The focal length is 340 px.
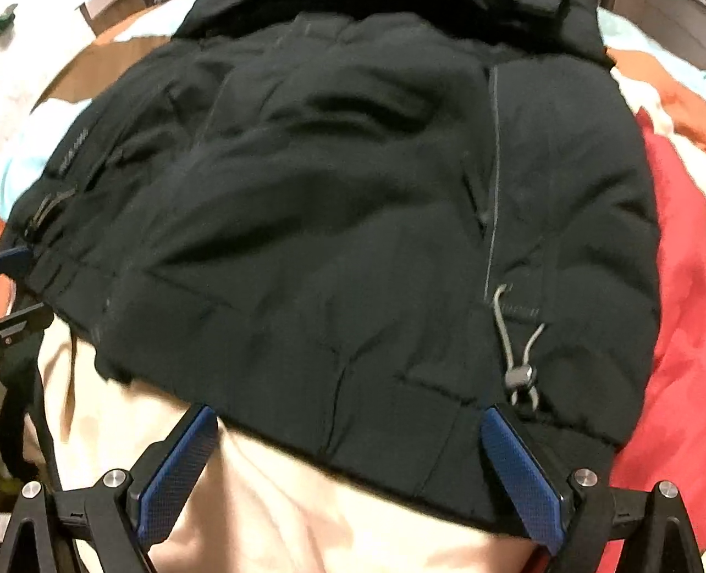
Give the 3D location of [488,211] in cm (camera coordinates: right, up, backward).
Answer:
(7.1, 4.0, -16.6)

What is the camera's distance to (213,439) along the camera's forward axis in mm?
104

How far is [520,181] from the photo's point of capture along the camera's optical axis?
0.159 meters

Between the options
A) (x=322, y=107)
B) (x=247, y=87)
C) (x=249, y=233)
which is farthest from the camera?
(x=247, y=87)

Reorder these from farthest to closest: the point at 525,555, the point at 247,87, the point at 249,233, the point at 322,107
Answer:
the point at 247,87 → the point at 322,107 → the point at 249,233 → the point at 525,555

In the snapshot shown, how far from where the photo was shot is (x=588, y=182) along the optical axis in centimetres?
12.8

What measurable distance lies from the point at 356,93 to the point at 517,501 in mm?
195

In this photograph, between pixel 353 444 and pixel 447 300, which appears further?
pixel 447 300

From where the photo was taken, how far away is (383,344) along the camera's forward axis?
12.8 cm

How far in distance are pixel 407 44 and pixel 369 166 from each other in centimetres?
10.4

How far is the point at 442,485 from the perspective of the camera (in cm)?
9.8

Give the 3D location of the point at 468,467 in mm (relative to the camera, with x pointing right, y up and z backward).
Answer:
(41, -62, -101)

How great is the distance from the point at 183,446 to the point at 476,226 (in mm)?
161

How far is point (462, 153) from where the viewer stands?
6.82 inches

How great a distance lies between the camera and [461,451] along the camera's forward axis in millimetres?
105

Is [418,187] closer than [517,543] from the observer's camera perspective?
No

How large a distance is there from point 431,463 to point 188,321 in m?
0.107

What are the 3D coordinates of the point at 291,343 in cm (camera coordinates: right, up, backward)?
(-2.3, -2.1, -12.7)

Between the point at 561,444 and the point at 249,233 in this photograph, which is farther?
the point at 249,233

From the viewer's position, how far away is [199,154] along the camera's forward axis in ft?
0.569

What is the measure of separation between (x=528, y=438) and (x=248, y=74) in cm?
25.5

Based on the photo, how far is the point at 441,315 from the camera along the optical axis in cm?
13.9

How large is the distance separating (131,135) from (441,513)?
34.7 cm
